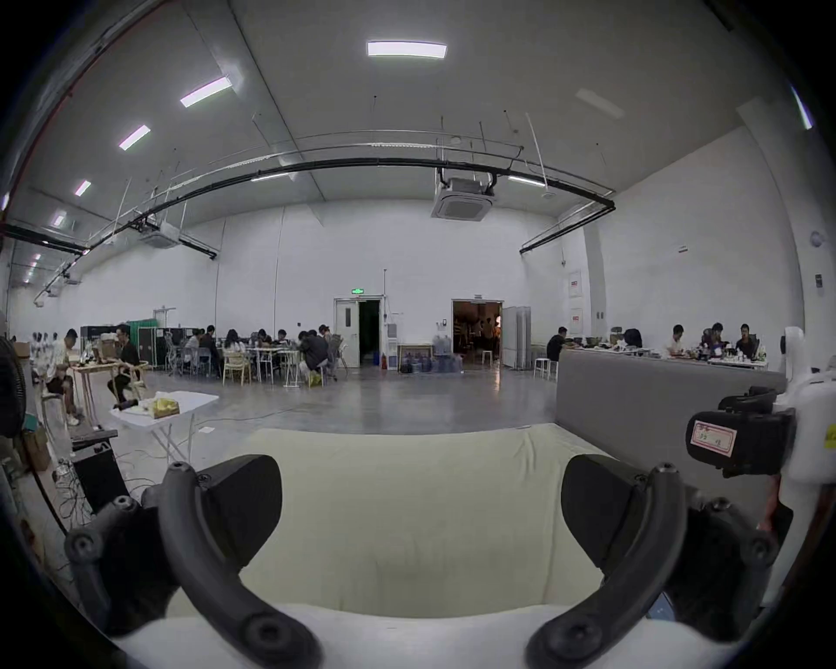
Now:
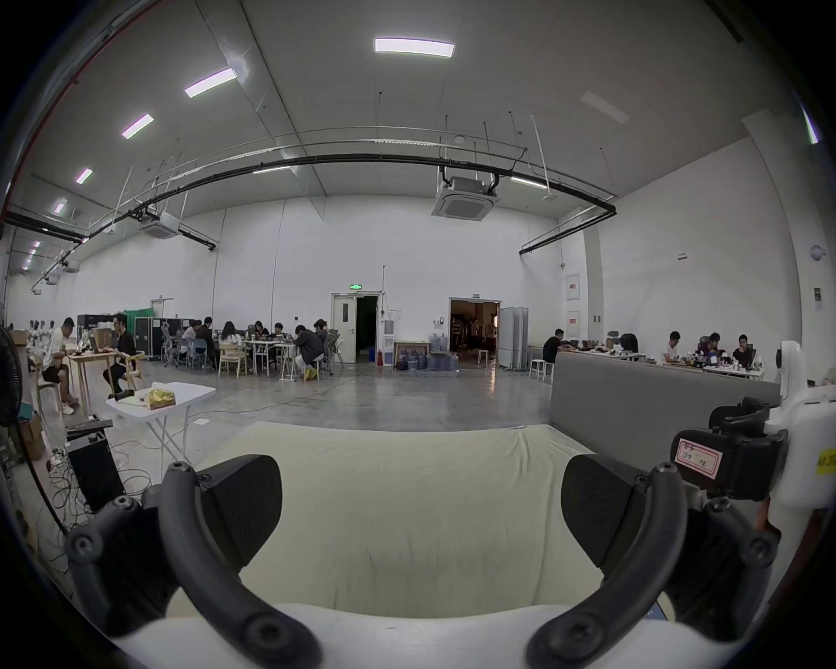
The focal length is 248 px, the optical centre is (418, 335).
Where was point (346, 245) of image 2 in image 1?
[347, 250]
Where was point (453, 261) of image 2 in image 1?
[453, 262]
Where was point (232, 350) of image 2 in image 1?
[236, 358]
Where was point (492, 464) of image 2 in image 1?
[497, 465]
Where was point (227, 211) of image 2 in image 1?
[226, 219]
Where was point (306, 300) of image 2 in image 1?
[308, 306]
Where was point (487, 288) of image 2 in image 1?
[488, 288]
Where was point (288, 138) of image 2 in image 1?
[285, 145]
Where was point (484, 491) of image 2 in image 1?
[490, 492]
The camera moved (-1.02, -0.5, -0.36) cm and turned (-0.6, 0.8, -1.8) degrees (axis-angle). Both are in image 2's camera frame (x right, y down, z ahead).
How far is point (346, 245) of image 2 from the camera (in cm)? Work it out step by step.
In image 1: (347, 250)
Lens distortion: small
With the camera's turn undone = (347, 250) rotated by (0.6, -0.8, 1.8) degrees = (346, 244)
Shift in y = 244 - 245 = -1 px, too small to triangulate
Estimated depth ≈ 676.9 cm
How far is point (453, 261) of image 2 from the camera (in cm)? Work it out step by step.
In image 1: (453, 262)
Lens distortion: small
With the camera's turn undone = (453, 262) rotated by (0.6, -0.8, 1.8) degrees = (452, 260)
Shift in x = 452 - 453 = -1 px, too small to triangulate
Estimated depth ≈ 709.8 cm
